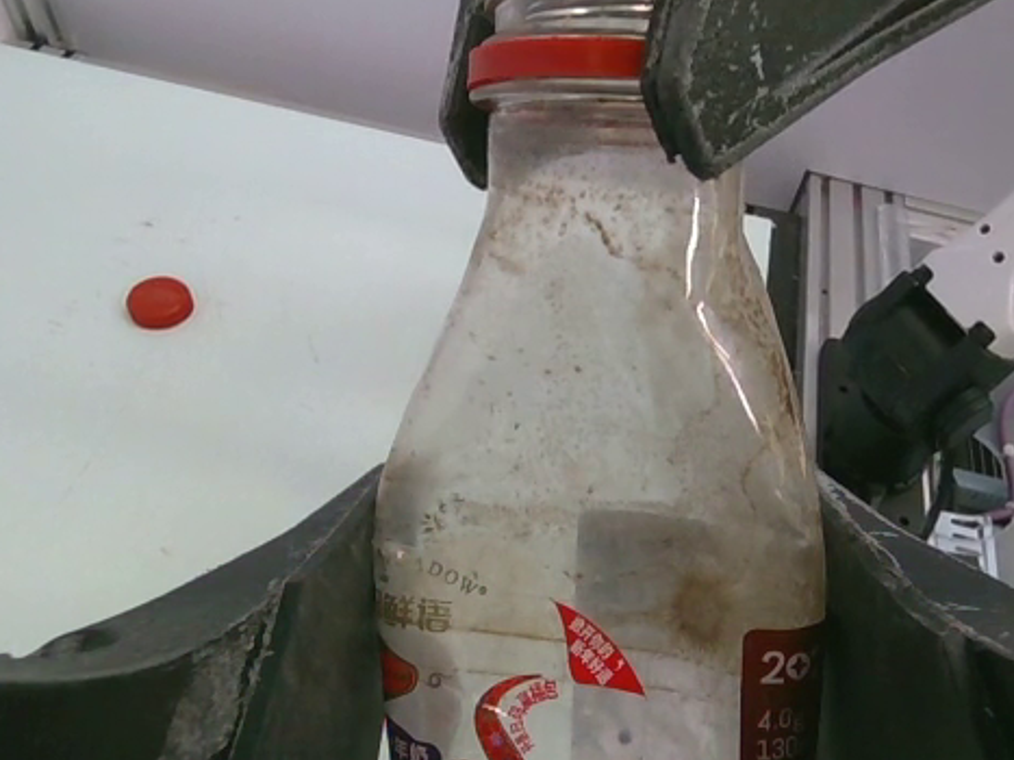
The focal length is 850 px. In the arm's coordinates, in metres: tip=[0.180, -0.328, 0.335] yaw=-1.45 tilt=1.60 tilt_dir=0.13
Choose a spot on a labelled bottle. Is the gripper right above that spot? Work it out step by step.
Labelled bottle: pixel (598, 548)
Going straight down, the gripper lands at: (598, 487)
Error right in the picture ≈ -0.003 m
Error up in the picture ≈ -0.032 m
Picture right, in the arm's axes = (cos(yaw), sin(yaw)) = (cos(-1.45), sin(-1.45)) = (0.121, -0.993)
Picture up, in the arm's axes = (-sin(yaw), cos(yaw)) = (0.993, 0.121)
Move = error right × picture right + error up × picture up = -0.003 × (0.121, -0.993) + (-0.032) × (0.993, 0.121) = (-0.032, -0.001) m
Goal = tip + move = (0.180, -0.328) + (-0.032, -0.001) = (0.148, -0.329) m
Length of the move = √((-0.032)² + (-0.001)²) = 0.032 m
Lined up (within 0.02 m)? 0.032 ≥ 0.02, so no
